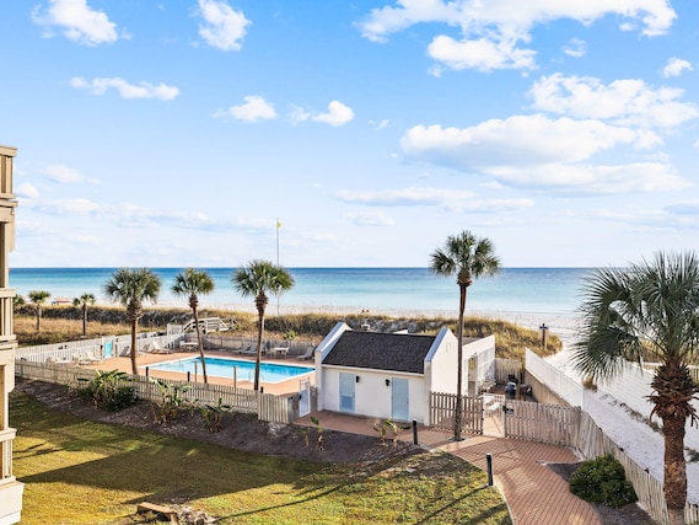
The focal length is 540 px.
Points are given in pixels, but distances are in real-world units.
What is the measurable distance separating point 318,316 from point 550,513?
34119 mm

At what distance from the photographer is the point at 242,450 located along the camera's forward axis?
57.4 feet

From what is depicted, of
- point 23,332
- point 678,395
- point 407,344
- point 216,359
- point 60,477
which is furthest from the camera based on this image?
point 23,332

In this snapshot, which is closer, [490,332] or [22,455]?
[22,455]

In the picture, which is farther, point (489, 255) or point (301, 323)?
point (301, 323)

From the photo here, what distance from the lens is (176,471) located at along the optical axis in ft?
51.4

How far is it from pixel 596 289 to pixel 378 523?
6.86m

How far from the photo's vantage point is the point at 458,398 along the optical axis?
697 inches

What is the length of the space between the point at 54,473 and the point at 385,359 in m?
11.0

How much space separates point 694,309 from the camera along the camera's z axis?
9.55 meters

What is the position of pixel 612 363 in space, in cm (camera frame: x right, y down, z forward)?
(510, 196, 1047)

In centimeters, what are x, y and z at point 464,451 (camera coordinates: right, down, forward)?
(347, 569, 1629)

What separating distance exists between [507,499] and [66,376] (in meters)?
20.3

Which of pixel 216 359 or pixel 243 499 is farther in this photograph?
pixel 216 359

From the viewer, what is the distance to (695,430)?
54.7 ft

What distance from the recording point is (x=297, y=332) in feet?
141

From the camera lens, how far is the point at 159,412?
20.8m

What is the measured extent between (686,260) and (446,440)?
9.86m

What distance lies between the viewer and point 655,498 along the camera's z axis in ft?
37.3

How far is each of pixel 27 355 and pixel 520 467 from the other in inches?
1058

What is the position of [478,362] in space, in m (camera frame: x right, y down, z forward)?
(5.91, 4.56, 24.80)

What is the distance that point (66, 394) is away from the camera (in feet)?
78.1

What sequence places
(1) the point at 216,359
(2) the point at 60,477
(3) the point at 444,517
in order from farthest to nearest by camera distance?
(1) the point at 216,359, (2) the point at 60,477, (3) the point at 444,517
